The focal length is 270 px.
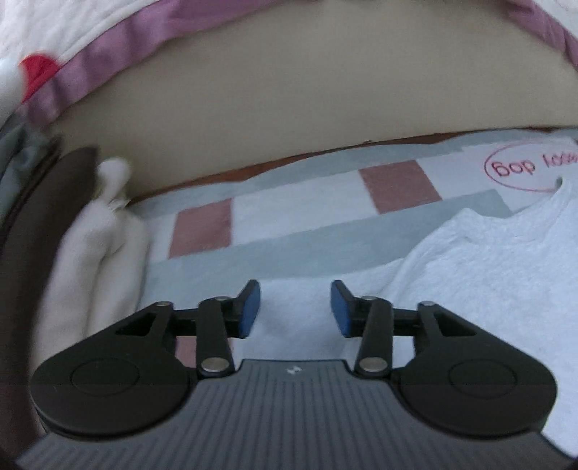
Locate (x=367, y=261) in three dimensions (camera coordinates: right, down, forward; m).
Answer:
(0.063, 0.022, 0.226)

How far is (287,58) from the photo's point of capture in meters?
0.212

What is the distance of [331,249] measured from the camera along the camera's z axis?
0.240 metres

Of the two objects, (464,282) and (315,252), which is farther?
(315,252)

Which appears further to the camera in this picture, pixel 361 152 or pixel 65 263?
pixel 361 152

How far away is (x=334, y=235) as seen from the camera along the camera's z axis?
248 millimetres

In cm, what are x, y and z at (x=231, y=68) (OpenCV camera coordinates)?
(-5.9, -15.6, 21.2)

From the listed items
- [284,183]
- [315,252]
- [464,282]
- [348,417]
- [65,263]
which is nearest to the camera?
[348,417]

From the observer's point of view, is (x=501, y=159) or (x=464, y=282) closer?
(x=464, y=282)

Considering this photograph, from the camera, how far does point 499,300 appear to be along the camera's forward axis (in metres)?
0.173

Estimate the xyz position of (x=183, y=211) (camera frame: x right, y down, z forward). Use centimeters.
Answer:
(-13.7, -2.9, 30.9)

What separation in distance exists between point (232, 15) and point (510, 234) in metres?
0.326

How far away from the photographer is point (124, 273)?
0.219 m

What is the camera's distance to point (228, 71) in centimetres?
21.3

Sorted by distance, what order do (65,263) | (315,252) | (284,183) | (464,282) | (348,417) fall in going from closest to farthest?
(348,417), (65,263), (464,282), (315,252), (284,183)

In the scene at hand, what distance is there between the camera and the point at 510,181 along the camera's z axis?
0.254 meters

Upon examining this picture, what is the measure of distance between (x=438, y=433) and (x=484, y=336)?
4.3cm

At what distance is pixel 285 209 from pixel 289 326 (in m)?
0.124

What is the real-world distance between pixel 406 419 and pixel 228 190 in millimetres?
303

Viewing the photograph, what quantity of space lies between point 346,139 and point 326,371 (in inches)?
11.20

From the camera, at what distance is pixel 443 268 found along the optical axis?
0.200 metres

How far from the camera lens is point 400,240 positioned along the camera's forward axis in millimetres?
233

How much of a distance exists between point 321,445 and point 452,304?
18.6cm
